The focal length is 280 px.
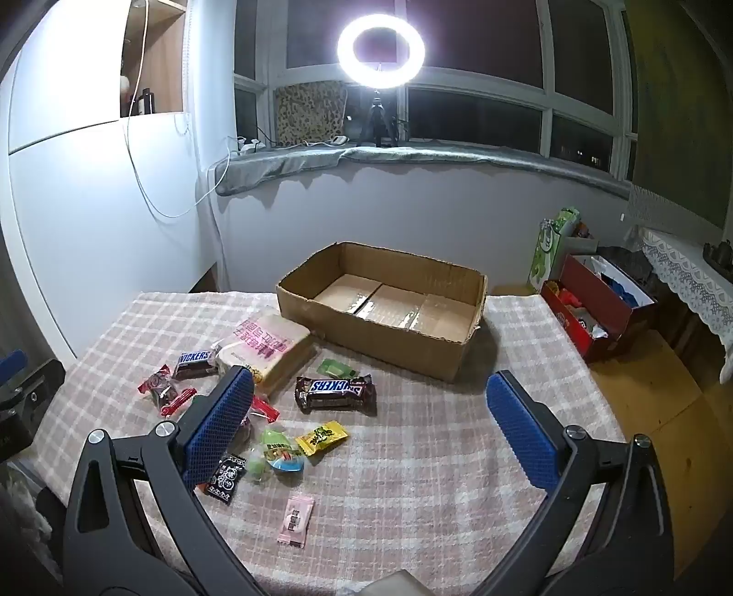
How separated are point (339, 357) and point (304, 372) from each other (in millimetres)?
48

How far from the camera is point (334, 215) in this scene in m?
0.802

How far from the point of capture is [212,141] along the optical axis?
0.747 meters

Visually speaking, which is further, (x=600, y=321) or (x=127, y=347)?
(x=600, y=321)

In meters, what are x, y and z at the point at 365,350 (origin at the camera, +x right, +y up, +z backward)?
(-0.002, -0.072, -0.333)

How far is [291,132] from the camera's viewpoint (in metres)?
1.228

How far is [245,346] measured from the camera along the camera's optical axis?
30.3 centimetres

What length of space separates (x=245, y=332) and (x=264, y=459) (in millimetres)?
156

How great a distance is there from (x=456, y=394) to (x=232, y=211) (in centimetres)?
81.2

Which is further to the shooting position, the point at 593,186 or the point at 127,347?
the point at 593,186

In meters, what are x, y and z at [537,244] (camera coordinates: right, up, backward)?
(0.580, 0.156, -0.836)

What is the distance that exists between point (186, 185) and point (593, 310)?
4.040 ft

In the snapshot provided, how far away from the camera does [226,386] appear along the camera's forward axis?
0.084 m

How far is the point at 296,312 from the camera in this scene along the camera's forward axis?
0.360m

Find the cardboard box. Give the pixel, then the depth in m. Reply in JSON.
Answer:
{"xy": [390, 339], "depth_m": 0.301}

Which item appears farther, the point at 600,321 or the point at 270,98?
the point at 270,98

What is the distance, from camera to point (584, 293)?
652mm

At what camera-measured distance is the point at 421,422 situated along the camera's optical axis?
0.258m
